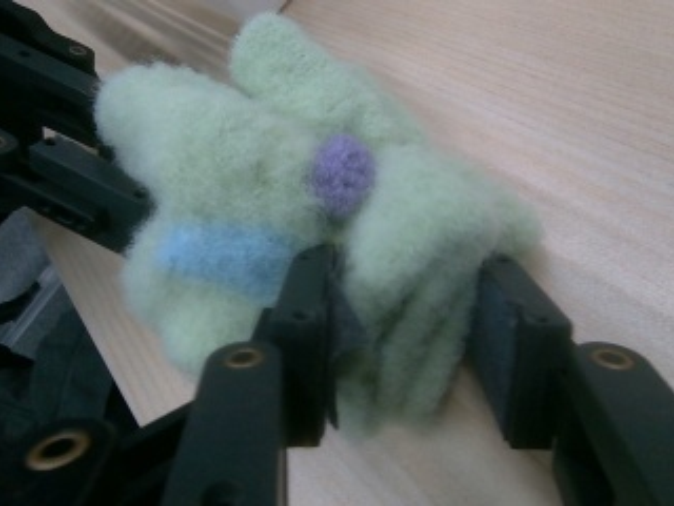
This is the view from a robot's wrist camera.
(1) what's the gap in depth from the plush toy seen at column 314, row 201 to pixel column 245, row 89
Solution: Roughly 0.026 meters.
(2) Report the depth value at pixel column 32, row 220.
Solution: Roughly 0.229 meters.
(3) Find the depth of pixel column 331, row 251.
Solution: Roughly 0.093 meters.
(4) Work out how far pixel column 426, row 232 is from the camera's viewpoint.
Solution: Roughly 0.084 meters.
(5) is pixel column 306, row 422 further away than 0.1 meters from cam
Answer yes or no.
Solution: No.
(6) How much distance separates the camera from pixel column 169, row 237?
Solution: Roughly 0.096 meters.
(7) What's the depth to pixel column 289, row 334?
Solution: Roughly 0.069 meters.
